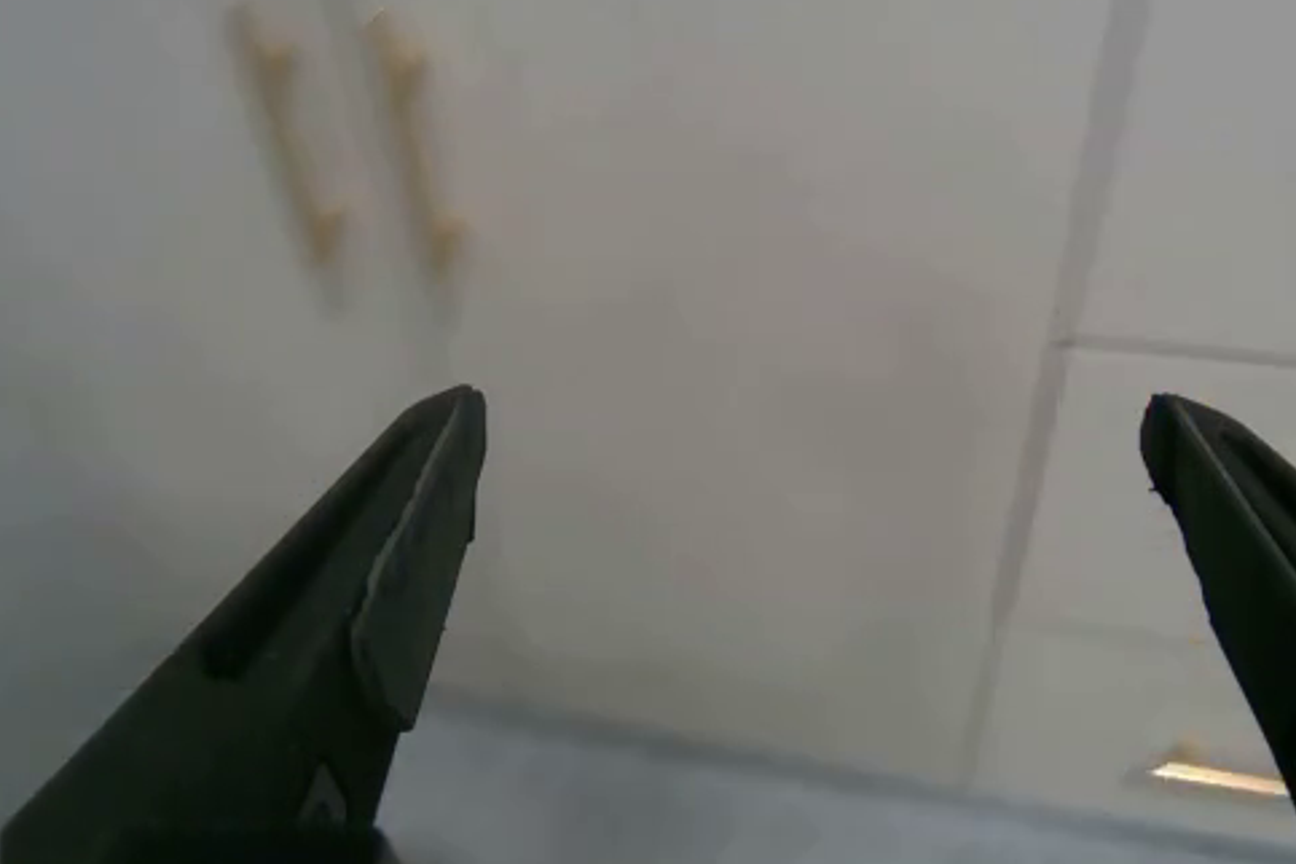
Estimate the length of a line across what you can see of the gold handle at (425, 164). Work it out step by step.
Actual span ≈ 12.6 cm
Opposite edges: (390, 20), (450, 265)
Span in pixels = sqrt((450 - 390)^2 + (265 - 20)^2) = 252 px
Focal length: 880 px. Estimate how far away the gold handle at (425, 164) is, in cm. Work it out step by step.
Distance = focal length * actual span / span in pixels = 880 * 12.6 / 252 = 44.0 cm
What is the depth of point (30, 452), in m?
0.669
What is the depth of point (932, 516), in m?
0.523
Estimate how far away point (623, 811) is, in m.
0.841
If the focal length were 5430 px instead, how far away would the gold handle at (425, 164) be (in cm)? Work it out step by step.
Distance = focal length * actual span / span in pixels = 5430 * 12.6 / 252 = 271.5 cm
